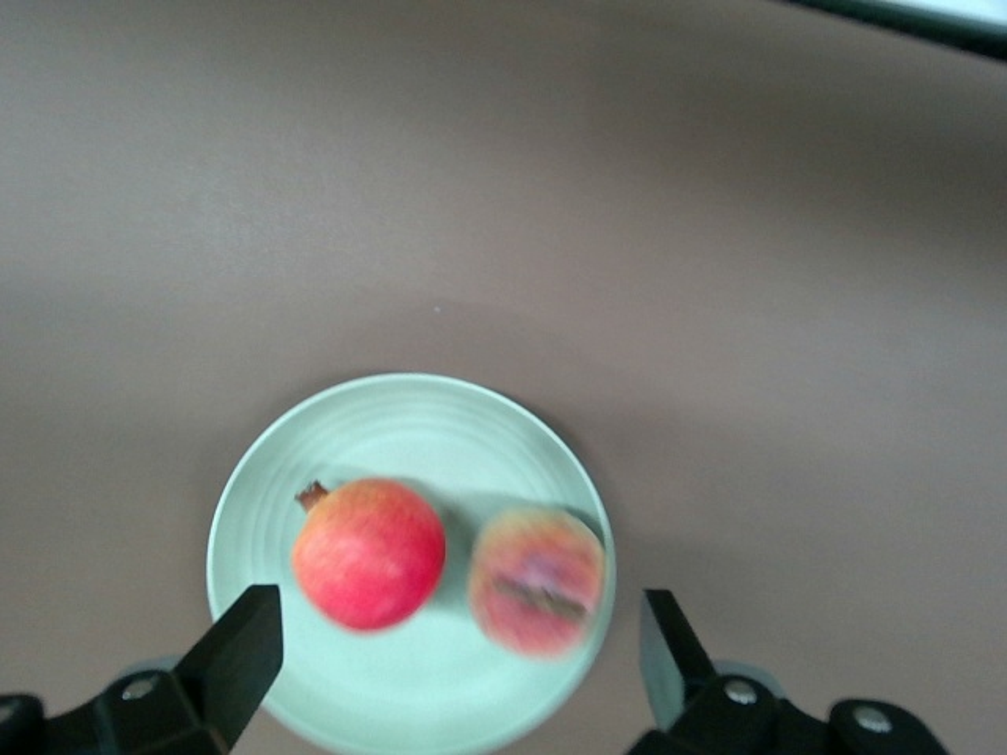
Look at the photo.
| the fruit at 372,546 aperture needed | 76 mm. |
